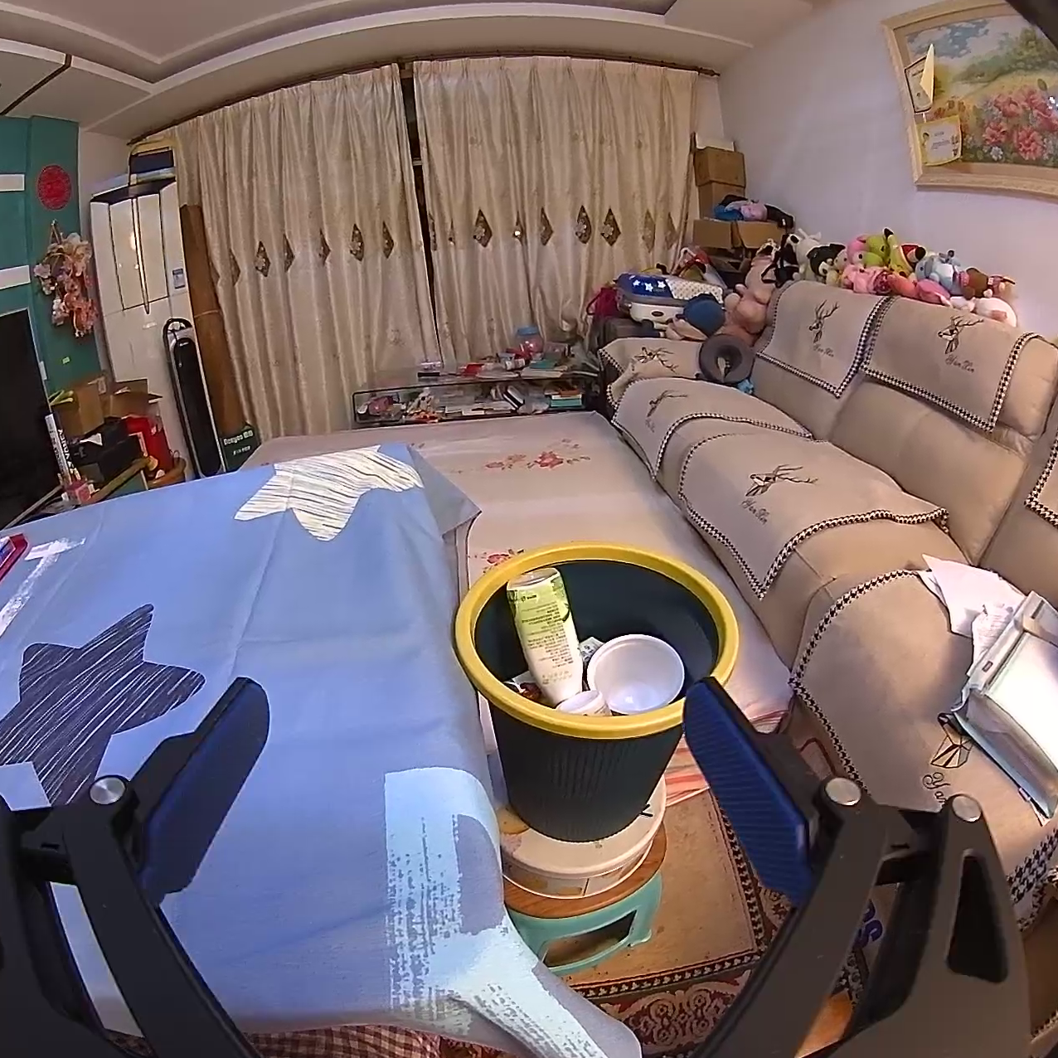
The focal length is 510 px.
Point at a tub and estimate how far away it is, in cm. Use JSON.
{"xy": [579, 854], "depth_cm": 44.9}
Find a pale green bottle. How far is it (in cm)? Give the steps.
Position in the image: (546, 634)
Edges: (522, 646), (575, 632)
Size in the image = √((575 - 522)² + (646 - 632)²) = 55 px
True size ≈ 4.9 cm
Distance = focal length × true size / size in the image = 510 × 4.9 / 55 = 45.4 cm
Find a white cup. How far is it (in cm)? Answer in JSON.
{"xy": [633, 672], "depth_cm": 47.8}
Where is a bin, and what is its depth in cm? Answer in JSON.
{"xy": [591, 688], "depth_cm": 45.8}
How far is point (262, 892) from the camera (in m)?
0.18
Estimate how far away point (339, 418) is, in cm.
287.9
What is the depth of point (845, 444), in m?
1.27
